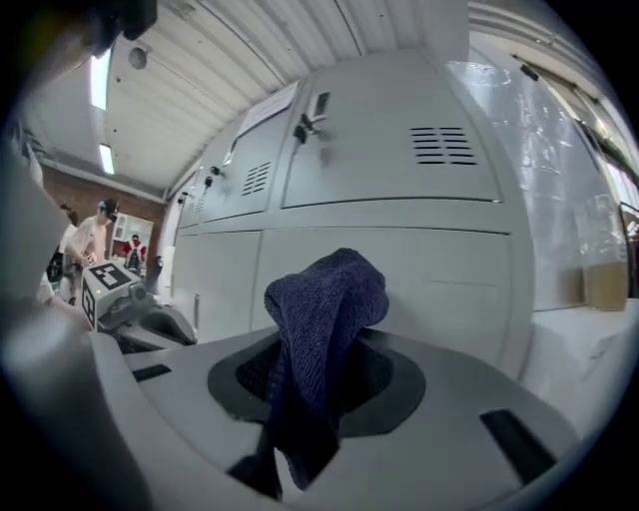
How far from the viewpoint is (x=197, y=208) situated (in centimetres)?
40.2

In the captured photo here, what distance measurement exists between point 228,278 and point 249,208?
0.13 m

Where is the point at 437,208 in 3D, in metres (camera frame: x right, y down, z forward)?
(0.110, -0.042, 0.117)

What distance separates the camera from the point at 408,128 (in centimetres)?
13.8

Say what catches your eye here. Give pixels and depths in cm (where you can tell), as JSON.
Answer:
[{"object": "cloth", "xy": [324, 329]}, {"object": "pale grey locker doors", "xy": [399, 249], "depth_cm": 12.9}]

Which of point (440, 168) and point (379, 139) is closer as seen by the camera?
point (440, 168)

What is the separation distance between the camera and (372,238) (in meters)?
0.14

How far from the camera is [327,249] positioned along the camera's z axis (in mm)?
162

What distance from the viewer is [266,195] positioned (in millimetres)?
229

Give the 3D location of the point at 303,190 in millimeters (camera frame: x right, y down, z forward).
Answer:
(-23, -85, 194)

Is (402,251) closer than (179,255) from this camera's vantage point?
Yes

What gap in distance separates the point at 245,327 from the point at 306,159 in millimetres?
271

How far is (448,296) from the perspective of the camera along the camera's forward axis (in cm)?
10.2

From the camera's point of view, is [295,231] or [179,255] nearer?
[295,231]

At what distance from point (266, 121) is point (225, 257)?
349 millimetres

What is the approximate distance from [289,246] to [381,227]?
111 mm

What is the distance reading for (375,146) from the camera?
0.508 feet

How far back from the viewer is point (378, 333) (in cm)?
8.6
